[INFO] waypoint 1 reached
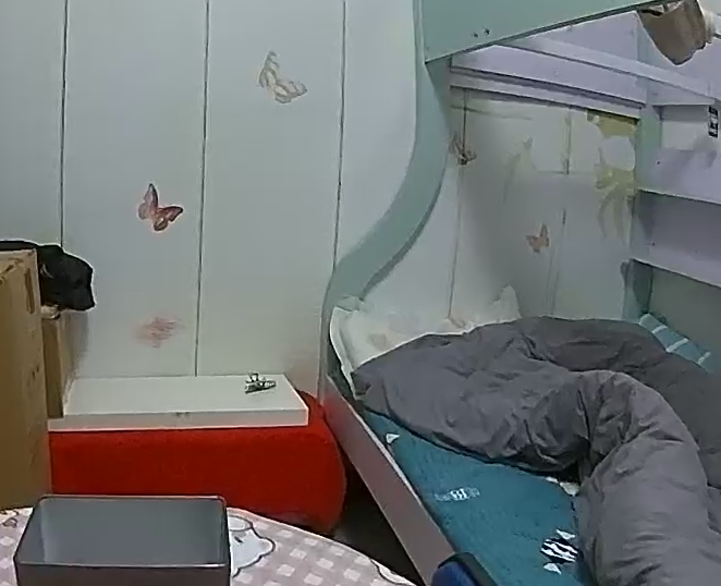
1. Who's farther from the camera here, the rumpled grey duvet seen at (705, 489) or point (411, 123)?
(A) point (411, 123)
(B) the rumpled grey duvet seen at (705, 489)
A
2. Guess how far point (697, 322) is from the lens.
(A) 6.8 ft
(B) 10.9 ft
A
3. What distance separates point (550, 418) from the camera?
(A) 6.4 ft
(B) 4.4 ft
B
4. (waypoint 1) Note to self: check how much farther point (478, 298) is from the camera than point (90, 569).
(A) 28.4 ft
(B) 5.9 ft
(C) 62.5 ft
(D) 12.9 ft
B
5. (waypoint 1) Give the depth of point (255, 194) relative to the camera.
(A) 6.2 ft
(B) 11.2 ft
A
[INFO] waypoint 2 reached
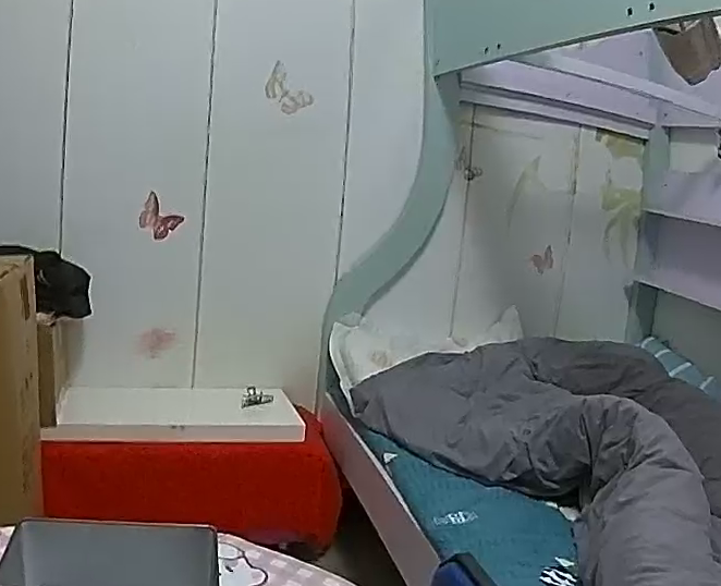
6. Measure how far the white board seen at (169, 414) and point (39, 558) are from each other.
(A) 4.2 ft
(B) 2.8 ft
A
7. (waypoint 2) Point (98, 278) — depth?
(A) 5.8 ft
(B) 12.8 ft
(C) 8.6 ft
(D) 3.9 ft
A
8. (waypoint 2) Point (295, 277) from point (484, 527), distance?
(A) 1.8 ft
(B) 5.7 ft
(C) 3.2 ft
C
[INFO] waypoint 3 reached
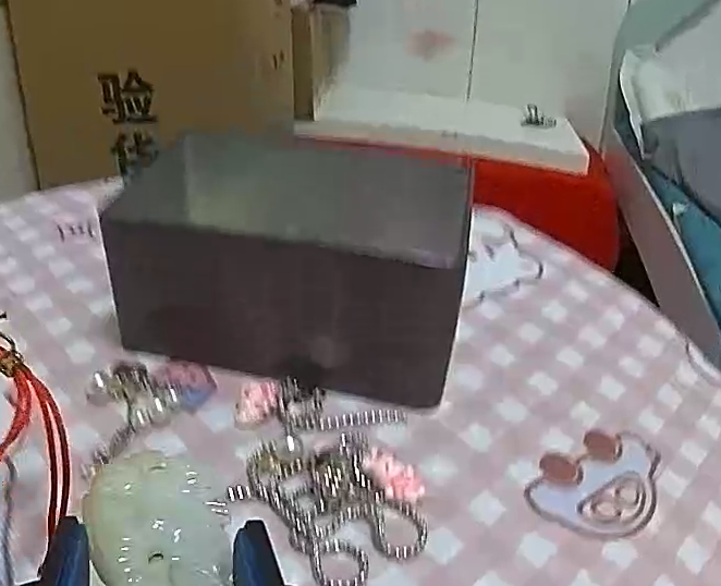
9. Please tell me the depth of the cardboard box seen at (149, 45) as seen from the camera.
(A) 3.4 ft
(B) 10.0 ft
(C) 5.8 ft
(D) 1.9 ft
A
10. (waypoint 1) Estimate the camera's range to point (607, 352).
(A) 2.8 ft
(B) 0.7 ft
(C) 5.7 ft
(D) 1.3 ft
C
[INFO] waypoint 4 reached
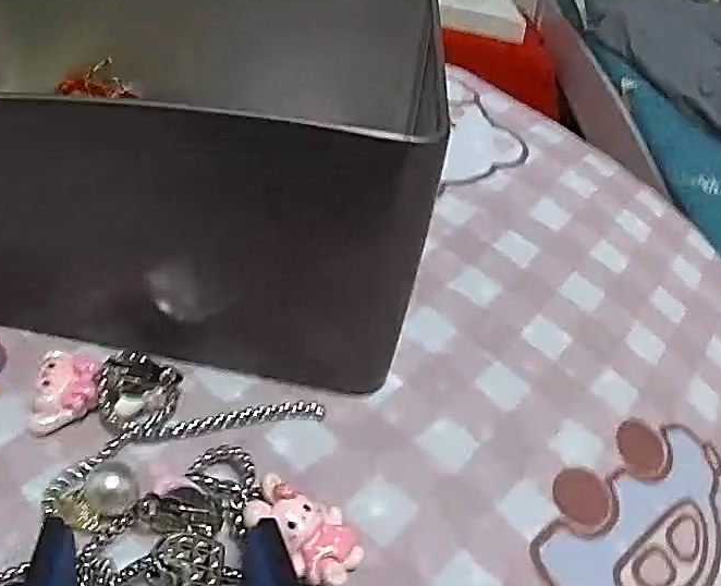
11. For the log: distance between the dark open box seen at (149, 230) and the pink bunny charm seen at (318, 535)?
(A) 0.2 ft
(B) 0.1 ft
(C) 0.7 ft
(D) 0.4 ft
A
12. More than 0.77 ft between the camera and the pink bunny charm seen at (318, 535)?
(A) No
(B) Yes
A
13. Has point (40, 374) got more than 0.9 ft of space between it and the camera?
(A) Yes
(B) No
B
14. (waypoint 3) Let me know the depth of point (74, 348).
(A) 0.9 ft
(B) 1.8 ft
A
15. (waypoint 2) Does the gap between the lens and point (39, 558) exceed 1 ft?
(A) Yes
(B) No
A
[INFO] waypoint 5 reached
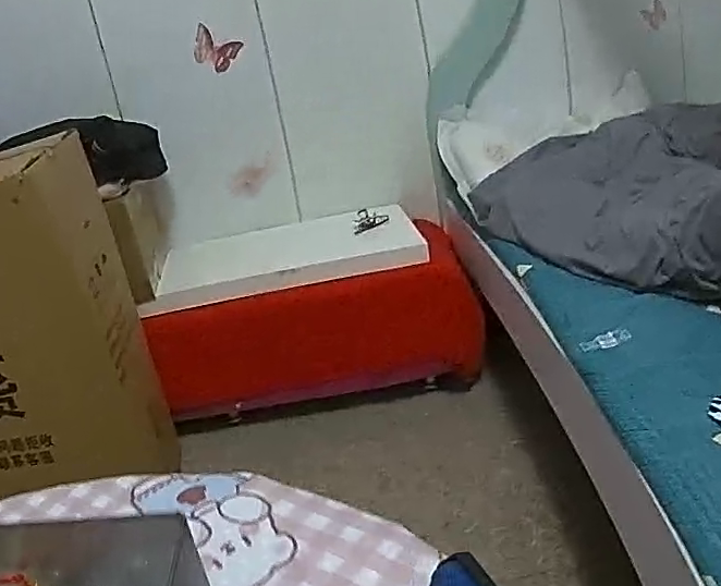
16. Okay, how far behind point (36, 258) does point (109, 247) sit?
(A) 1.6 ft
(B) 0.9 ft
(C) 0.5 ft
B
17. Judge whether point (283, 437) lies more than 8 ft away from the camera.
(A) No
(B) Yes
A
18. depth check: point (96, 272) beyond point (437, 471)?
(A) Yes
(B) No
B
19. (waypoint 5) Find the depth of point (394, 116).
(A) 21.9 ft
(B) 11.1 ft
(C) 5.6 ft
C
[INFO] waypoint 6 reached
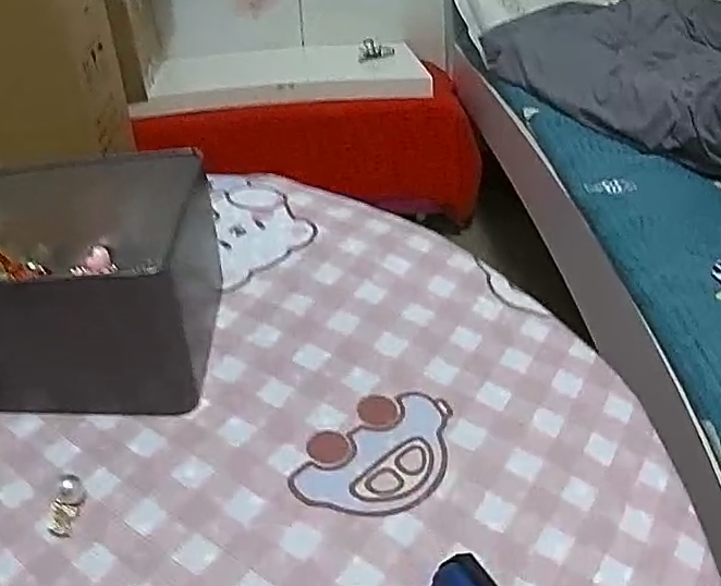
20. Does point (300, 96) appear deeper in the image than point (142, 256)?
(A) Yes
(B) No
A
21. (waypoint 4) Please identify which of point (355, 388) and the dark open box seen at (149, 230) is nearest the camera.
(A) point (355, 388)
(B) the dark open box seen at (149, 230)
B
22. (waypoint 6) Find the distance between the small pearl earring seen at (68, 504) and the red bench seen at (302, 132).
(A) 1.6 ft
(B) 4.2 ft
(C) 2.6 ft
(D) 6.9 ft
B
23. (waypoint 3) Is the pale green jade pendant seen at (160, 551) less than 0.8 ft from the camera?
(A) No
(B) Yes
B
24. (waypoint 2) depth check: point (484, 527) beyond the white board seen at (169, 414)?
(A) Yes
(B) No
B
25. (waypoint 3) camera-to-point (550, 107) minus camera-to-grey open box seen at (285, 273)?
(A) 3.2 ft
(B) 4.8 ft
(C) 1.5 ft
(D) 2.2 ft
B
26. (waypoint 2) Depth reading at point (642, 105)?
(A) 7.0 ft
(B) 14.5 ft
A
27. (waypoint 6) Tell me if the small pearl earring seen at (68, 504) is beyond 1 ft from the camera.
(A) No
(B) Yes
A
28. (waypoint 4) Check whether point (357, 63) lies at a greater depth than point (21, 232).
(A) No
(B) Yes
B
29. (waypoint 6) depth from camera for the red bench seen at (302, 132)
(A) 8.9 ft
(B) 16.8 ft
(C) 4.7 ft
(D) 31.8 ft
C
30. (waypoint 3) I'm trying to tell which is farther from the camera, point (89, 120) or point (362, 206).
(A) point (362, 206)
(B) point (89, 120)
B
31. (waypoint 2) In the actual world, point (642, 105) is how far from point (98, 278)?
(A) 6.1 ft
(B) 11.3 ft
A
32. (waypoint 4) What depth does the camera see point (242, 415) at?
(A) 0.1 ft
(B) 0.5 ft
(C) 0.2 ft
B
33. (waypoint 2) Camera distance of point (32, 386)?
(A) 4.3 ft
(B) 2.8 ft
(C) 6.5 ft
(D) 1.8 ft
A
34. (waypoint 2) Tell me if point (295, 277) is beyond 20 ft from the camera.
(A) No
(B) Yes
A
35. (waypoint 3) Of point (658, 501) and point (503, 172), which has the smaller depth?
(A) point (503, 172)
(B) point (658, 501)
B
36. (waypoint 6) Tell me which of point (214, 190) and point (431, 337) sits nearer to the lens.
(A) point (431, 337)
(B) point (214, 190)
A
